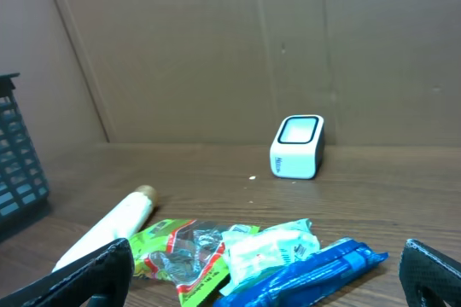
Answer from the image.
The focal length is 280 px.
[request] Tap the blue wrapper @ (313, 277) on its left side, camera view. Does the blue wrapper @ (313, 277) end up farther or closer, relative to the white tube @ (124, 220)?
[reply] farther
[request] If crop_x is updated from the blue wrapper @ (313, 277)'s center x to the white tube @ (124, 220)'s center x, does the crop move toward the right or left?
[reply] left
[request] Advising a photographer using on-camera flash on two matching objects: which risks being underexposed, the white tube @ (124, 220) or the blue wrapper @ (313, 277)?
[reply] the white tube
